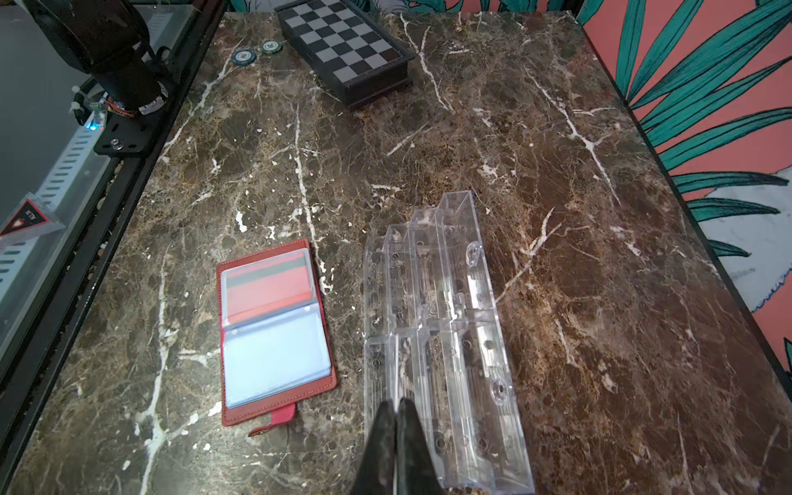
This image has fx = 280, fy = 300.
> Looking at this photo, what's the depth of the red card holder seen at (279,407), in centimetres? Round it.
25 centimetres
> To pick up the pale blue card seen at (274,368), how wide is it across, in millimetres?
68 millimetres
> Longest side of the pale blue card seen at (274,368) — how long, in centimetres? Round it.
10 centimetres
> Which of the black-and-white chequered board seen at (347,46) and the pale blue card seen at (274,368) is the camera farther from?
the black-and-white chequered board
